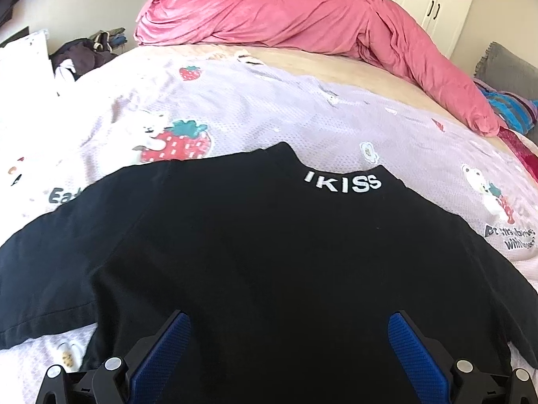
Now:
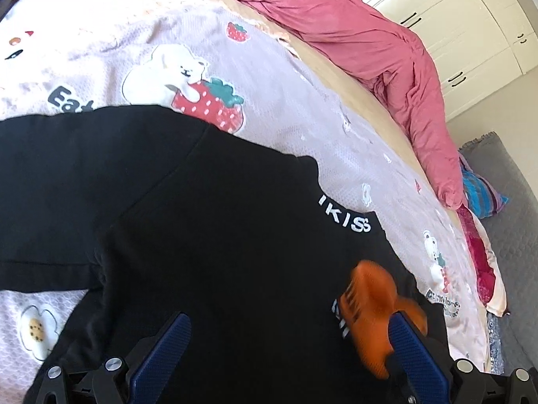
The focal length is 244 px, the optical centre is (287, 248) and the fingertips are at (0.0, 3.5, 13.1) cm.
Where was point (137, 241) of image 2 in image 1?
[119, 273]
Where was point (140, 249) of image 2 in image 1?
[122, 278]
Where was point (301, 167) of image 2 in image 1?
[271, 156]
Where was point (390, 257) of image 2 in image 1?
[419, 205]
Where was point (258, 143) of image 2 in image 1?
[227, 154]
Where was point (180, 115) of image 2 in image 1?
[146, 165]
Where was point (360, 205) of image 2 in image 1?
[363, 165]
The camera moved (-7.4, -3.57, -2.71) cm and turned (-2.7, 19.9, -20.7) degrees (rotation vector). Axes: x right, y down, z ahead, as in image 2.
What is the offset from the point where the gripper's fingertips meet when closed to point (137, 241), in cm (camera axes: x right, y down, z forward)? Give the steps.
Match in image 1: (119, 273)
Lens distortion: too large to triangulate
Depth: about 12.0 cm
Right of the camera: about -8.6 cm
Down from the camera: about -0.4 cm
From the fingertips = (right, down, depth) - fingertips = (-8.6, -0.4, 12.0) - (0.0, 3.5, 13.1) = (-8.6, -3.9, -1.1) cm
Between the fingers? no
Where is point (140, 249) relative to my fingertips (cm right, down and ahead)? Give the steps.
Match in image 1: (122, 278)
Lens distortion: too large to triangulate
Depth: about 12.1 cm
Right of the camera: about -8.4 cm
Down from the camera: about 0.1 cm
From the fingertips = (right, down, depth) - fingertips = (-8.4, 0.1, 12.1) - (0.0, 3.5, 13.1) = (-8.4, -3.4, -1.0) cm
Between the fingers? no
